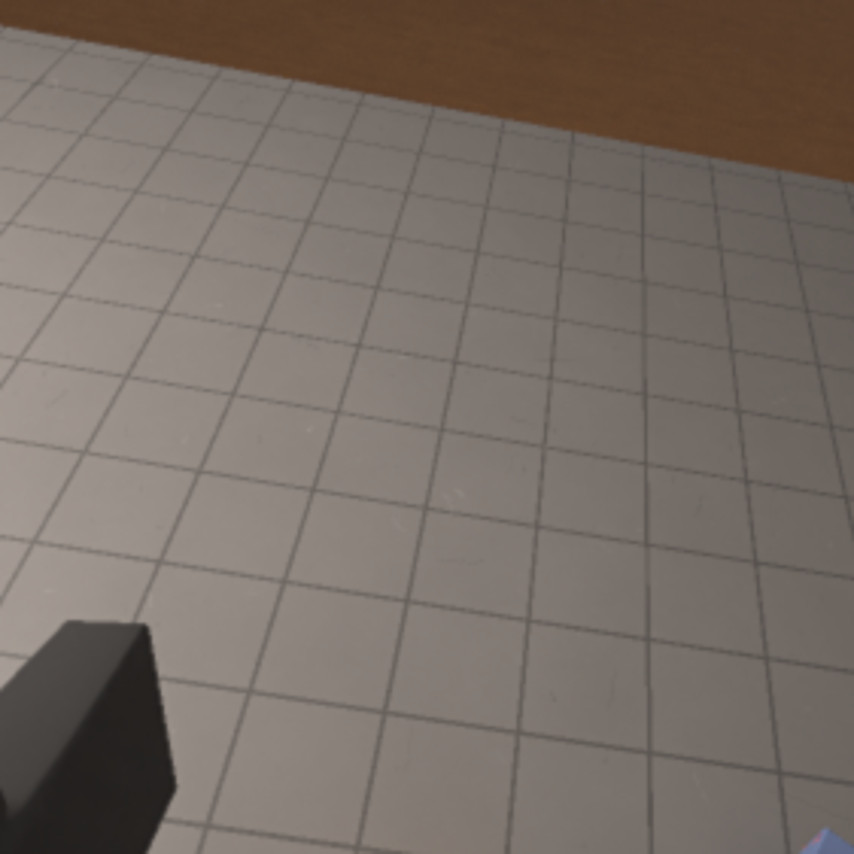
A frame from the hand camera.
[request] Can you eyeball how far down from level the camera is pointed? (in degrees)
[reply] Roughly 45°
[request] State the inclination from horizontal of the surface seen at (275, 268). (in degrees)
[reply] Roughly 0°
